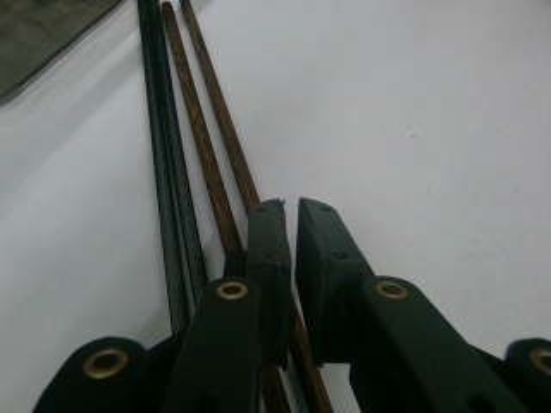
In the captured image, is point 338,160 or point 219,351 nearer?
point 219,351

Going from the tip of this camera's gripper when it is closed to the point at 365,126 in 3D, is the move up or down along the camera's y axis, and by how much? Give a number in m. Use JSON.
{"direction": "up", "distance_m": 0.038}

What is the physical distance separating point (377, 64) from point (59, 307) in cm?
14.9

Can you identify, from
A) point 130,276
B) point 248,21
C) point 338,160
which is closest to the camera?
point 130,276

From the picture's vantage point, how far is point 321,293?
78 mm

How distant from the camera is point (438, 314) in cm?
6.5

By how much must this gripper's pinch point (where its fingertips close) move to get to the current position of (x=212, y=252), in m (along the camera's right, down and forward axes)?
(-0.024, 0.008, 0.008)

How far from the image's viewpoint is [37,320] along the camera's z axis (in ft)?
0.361

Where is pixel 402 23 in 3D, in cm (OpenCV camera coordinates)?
(5.5, -8.1, 16.7)

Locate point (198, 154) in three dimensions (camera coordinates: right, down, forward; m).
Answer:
(-0.028, -0.019, 0.134)

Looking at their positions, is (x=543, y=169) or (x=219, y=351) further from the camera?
(x=543, y=169)

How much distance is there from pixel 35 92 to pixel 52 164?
34 mm

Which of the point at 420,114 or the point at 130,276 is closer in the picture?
the point at 130,276

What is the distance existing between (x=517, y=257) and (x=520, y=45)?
97mm

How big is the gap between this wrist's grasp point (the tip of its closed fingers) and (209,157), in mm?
41

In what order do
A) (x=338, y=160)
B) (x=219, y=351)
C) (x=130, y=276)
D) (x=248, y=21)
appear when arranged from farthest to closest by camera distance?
(x=248, y=21) > (x=338, y=160) > (x=130, y=276) > (x=219, y=351)

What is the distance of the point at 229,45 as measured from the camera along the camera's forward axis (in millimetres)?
155

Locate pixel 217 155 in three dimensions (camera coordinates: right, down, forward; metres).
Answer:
(-0.021, -0.018, 0.135)

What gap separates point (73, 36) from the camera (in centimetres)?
14.5

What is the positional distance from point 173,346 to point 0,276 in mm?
85

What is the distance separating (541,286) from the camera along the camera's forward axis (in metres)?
0.127

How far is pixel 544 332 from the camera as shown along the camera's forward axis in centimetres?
12.1

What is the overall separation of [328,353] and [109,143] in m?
0.106

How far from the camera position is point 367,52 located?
159 millimetres

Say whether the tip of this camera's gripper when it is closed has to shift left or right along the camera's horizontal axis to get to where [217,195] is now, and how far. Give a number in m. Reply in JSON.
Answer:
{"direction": "left", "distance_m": 0.023}

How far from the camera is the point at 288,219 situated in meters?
0.114

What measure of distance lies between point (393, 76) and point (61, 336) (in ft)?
0.502
